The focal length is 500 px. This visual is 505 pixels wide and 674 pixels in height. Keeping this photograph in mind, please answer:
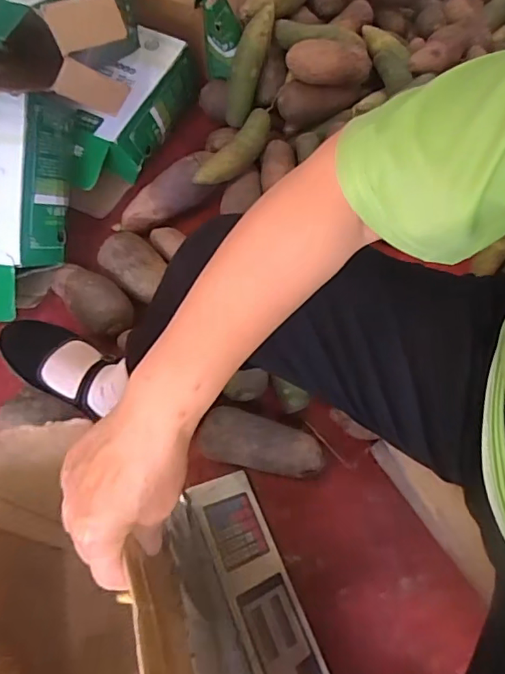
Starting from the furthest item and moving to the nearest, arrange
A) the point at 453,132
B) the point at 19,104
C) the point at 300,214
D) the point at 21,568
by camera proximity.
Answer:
the point at 19,104 > the point at 21,568 > the point at 300,214 > the point at 453,132

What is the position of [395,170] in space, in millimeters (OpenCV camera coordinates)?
(78, -92, 257)

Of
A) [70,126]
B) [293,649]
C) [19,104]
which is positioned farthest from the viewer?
[70,126]

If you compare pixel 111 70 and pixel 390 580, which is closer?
pixel 390 580

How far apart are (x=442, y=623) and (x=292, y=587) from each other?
0.193 metres

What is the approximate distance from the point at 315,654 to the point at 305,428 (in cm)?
26.0

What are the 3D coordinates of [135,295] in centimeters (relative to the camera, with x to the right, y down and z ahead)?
(-18.4, -7.3, 83.5)

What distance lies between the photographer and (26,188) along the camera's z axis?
76.8 centimetres

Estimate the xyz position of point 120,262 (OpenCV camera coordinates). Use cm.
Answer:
(-20.3, -12.2, 80.7)

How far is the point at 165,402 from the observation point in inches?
12.71

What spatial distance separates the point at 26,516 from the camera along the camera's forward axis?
0.518 metres

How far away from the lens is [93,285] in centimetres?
79.6

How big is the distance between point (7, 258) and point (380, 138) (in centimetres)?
69.3

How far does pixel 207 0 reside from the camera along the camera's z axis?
2.616 ft

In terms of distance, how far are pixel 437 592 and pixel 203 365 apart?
0.547 metres

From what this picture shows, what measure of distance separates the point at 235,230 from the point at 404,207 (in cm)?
10.8

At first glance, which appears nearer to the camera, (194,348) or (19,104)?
(194,348)

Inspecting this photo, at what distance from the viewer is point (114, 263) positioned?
811 mm

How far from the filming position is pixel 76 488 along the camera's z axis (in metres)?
0.341

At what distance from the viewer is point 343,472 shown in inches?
29.56

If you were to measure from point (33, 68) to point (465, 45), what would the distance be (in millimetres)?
757

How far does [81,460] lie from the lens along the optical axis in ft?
1.152

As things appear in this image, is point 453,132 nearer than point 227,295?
Yes
